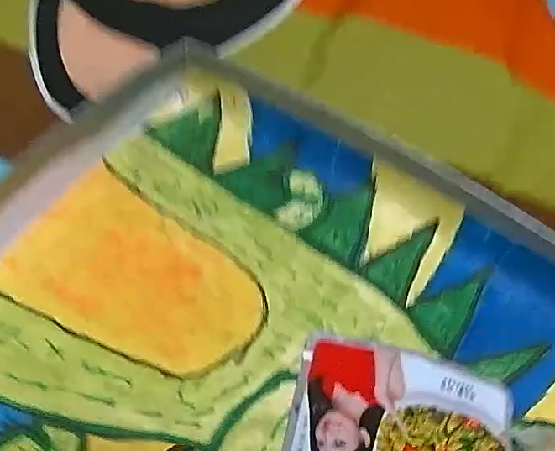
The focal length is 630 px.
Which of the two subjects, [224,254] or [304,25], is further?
[304,25]

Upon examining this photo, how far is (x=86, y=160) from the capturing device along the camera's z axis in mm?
294

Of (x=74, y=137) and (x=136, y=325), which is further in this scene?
(x=74, y=137)

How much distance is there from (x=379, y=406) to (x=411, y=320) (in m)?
0.055

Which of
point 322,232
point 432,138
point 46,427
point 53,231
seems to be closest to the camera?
point 46,427

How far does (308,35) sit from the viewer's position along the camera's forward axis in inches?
13.91

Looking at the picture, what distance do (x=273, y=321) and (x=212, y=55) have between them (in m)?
0.149

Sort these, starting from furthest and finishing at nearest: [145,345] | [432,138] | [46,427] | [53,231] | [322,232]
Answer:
[432,138] > [322,232] > [53,231] > [145,345] > [46,427]

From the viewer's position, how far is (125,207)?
11.41 inches

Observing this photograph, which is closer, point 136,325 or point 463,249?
point 136,325

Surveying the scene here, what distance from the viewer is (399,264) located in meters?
0.303

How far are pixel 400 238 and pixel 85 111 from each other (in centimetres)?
16.9

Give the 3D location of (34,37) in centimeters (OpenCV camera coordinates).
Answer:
(-13.5, -10.3, 31.2)

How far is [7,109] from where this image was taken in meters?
0.297

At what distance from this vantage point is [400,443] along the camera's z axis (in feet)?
0.751

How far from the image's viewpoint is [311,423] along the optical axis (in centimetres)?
23.5

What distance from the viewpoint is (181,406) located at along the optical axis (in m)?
0.233

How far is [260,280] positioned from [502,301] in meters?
0.123

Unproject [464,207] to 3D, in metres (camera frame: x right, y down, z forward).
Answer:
(0.095, -0.010, 0.308)

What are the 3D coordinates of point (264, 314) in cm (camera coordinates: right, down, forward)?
(-0.6, 3.8, 26.9)

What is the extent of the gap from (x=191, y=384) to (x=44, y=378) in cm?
6.0

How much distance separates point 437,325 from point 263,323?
84 mm

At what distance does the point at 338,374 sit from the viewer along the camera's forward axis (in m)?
0.252
